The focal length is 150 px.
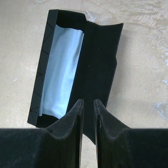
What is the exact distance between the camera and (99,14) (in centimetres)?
22.6

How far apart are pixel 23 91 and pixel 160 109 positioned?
0.688 feet

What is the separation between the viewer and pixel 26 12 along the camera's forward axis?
244 mm

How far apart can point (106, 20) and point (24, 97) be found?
0.17m

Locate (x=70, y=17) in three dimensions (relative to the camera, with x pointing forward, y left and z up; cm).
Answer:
(20.9, 1.8, 8.9)

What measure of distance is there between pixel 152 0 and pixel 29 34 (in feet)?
0.62

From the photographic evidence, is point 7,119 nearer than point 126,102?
No

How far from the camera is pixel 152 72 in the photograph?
215mm

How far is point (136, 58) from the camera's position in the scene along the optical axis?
21.8cm

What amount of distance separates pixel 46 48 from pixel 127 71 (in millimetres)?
117

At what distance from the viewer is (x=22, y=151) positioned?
32 mm

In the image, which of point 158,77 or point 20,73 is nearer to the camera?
point 158,77

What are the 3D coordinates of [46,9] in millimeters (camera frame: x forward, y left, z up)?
(239, 57, 115)

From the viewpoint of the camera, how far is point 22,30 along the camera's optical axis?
0.807 ft

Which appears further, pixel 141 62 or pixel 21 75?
pixel 21 75

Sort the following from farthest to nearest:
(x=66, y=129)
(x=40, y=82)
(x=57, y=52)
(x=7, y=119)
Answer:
(x=7, y=119), (x=57, y=52), (x=40, y=82), (x=66, y=129)

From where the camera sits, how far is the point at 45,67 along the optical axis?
0.673 ft

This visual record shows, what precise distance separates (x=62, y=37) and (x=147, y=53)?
124 millimetres

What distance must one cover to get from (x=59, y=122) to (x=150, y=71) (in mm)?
172

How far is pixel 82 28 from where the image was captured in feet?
0.73

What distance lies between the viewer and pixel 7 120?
0.25 metres

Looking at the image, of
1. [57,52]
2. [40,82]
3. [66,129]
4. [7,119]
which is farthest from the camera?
[7,119]

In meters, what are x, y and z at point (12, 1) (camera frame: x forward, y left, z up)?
(0.248, 0.113, 0.133)
